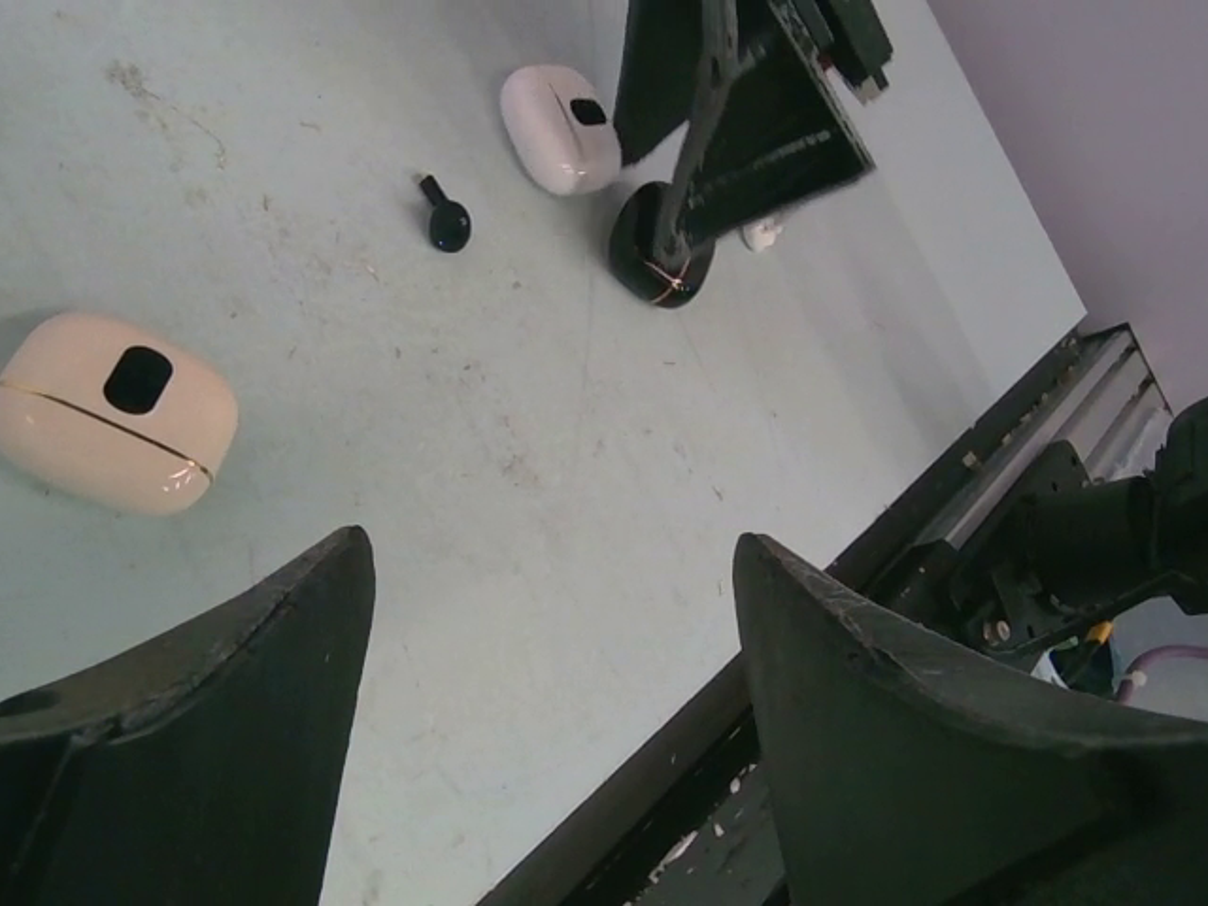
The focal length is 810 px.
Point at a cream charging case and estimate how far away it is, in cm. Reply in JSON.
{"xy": [112, 414], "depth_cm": 19.4}
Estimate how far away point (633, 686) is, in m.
0.29
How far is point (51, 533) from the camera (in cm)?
20.1
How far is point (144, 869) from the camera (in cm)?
7.2
